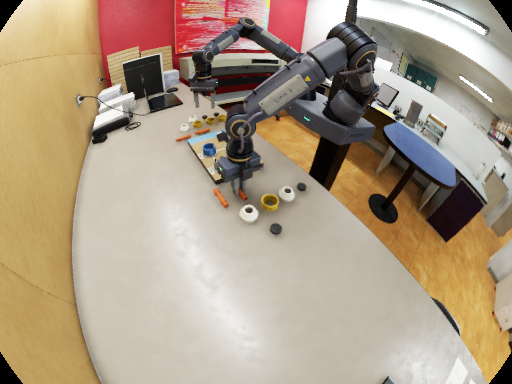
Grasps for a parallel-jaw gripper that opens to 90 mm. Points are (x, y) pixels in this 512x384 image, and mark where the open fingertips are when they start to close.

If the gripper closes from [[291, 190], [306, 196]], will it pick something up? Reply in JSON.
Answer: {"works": false, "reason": "misses"}

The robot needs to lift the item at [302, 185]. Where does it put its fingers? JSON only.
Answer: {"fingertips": [[293, 185], [308, 191]]}

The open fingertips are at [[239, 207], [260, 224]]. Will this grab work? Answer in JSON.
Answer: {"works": true}

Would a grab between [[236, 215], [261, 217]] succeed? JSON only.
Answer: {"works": true}

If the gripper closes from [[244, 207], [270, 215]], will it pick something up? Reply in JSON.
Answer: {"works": false, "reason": "slips"}

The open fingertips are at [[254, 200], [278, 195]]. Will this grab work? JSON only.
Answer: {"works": false, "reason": "slips"}

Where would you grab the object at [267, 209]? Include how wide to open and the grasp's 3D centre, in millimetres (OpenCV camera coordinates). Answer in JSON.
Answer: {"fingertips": [[257, 202], [280, 207]], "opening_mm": 70, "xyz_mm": [39, 38, 534]}

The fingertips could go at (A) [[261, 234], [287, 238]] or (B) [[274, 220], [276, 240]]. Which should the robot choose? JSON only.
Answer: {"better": "B", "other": "slips"}

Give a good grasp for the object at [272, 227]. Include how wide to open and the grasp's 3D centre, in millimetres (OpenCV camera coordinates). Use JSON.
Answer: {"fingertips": [[266, 228], [284, 233]], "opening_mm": 52, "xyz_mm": [52, 104, 477]}

